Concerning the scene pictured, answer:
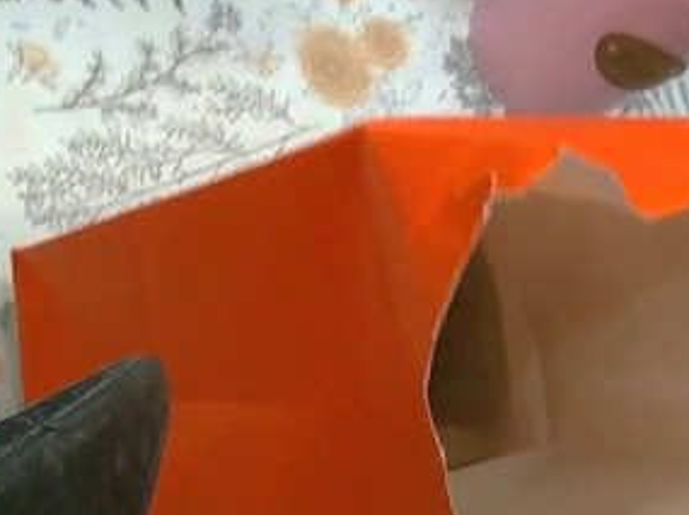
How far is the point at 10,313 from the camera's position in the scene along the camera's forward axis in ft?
1.228

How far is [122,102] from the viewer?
429mm

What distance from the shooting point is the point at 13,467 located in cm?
10.2

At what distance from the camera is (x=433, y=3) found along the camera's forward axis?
0.559 metres

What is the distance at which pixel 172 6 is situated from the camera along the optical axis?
0.460m

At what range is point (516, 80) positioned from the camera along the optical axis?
1.792 ft

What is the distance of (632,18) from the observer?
18.90 inches

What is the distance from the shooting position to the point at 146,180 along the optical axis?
1.388 ft
